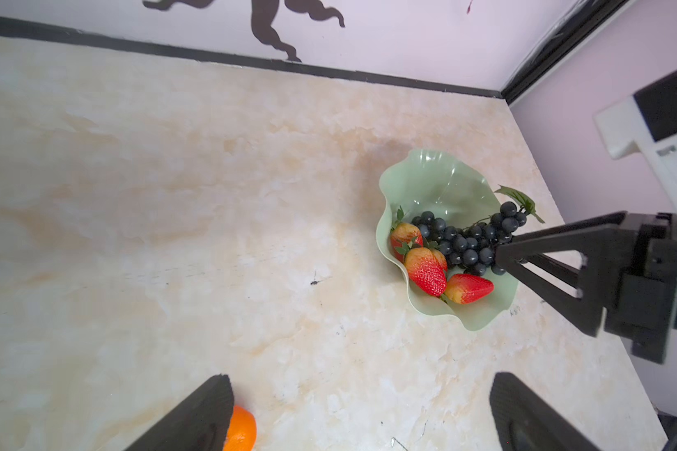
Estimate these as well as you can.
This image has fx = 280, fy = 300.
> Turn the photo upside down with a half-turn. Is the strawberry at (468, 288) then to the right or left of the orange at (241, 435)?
left
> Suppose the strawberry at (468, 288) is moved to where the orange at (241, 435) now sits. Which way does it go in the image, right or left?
left
